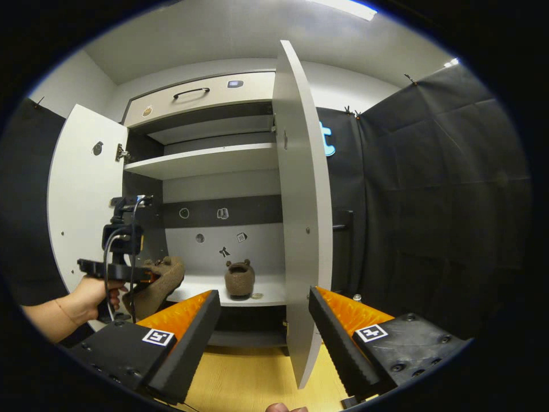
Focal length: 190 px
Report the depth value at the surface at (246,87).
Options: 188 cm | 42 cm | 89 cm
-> 42 cm
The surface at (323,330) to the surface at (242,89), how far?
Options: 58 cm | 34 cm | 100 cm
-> 58 cm
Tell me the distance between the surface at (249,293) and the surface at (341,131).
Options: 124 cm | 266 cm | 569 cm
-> 124 cm
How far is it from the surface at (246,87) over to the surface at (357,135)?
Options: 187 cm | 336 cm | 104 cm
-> 104 cm
